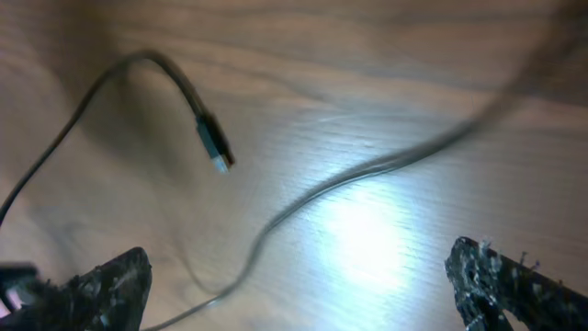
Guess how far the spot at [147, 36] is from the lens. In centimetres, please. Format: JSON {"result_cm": 22.2}
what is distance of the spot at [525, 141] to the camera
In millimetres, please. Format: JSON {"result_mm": 139}
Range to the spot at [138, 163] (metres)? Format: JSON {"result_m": 0.278}
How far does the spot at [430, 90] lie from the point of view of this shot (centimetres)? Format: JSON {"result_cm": 15.0}
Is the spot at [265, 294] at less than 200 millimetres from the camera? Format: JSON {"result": false}
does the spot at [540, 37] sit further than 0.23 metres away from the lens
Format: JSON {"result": false}
